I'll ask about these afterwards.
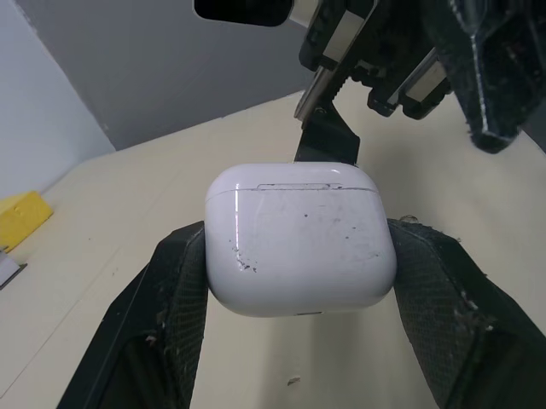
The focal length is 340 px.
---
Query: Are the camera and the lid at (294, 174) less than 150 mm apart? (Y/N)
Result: Y
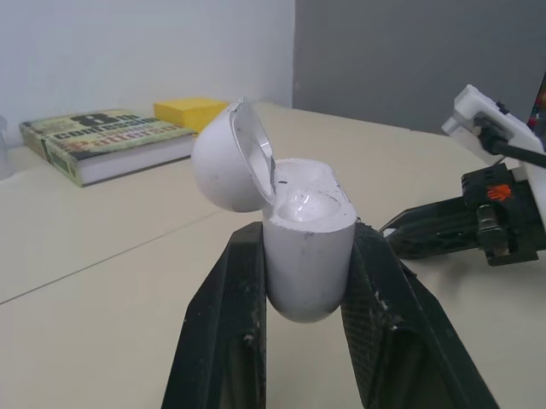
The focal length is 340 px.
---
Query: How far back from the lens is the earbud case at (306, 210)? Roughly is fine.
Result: ~72 mm
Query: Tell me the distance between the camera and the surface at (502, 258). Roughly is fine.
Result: ~207 mm
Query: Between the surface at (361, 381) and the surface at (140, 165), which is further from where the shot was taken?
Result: the surface at (140, 165)
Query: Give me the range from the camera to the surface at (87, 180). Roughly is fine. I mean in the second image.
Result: ~399 mm
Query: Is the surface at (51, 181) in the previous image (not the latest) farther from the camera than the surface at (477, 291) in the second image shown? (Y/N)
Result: Y
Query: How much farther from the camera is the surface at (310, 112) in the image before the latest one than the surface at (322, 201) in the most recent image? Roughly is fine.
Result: 79 mm
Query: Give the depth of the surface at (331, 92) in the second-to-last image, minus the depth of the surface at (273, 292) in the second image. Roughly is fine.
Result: 64 mm
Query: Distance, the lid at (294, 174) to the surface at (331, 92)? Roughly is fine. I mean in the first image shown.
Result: ~65 mm
